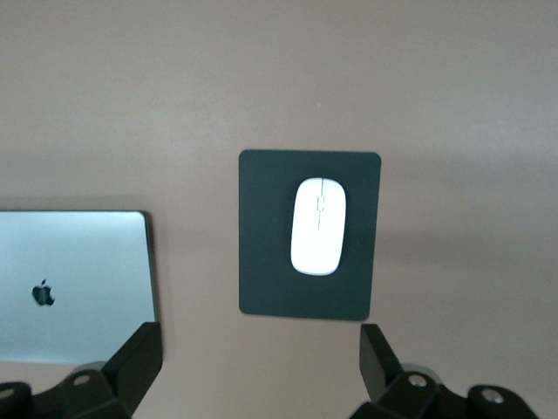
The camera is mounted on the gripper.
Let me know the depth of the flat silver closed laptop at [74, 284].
43.8cm.
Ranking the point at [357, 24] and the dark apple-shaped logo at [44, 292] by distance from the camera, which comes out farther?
The dark apple-shaped logo at [44, 292].
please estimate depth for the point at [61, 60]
39.4cm.
